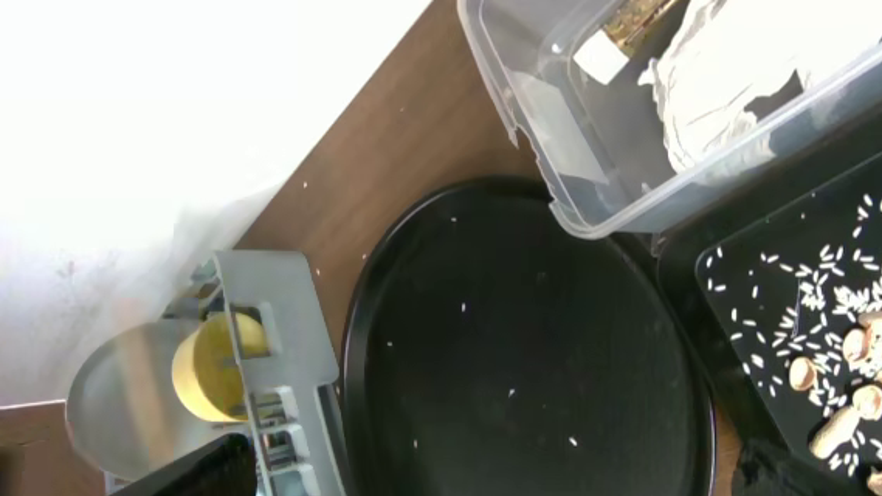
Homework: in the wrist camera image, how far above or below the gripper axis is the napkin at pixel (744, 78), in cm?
up 5.7 cm

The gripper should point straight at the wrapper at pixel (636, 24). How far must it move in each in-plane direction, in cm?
right 8.8 cm, up 8.5 cm

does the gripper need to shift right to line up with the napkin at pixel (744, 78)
yes

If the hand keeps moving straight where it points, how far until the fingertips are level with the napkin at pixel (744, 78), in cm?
22.7 cm

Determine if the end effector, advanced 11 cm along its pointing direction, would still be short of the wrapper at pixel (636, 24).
yes

